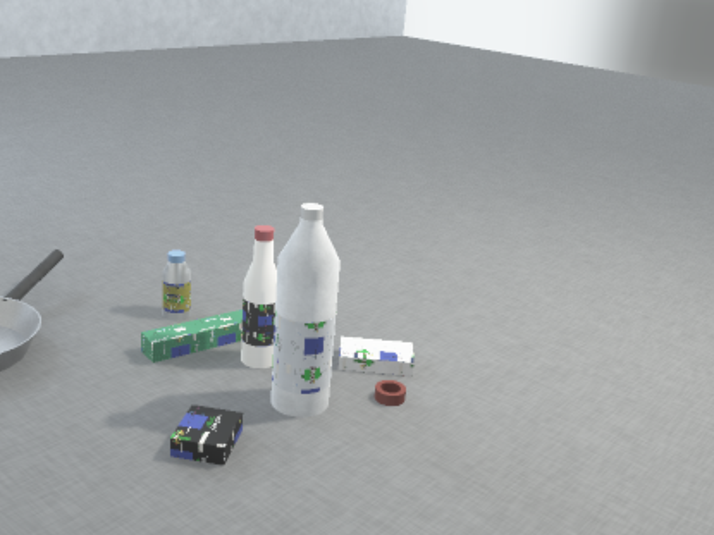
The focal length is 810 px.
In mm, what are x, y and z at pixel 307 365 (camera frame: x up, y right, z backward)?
(-141, -72, -1156)

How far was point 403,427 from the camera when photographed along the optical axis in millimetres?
1186

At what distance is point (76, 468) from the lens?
102.9 centimetres

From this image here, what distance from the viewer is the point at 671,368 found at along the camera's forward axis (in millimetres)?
1437

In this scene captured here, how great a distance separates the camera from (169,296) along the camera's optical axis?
1.429m

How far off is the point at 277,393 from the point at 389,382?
0.611 ft

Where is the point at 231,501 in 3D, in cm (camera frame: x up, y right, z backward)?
(-29.1, -15.6, -99.6)

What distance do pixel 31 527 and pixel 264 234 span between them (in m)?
0.530

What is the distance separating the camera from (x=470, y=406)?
49.49 inches

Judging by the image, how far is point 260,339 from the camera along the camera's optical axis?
129.2cm

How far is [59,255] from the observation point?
4.931 feet

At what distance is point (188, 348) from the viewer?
4.365ft

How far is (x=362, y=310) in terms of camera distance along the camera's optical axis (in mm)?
1554

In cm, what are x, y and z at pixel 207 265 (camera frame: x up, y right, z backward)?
(0.3, -31.4, -169.6)

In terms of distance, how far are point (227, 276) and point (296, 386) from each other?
541mm

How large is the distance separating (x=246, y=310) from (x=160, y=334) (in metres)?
0.154
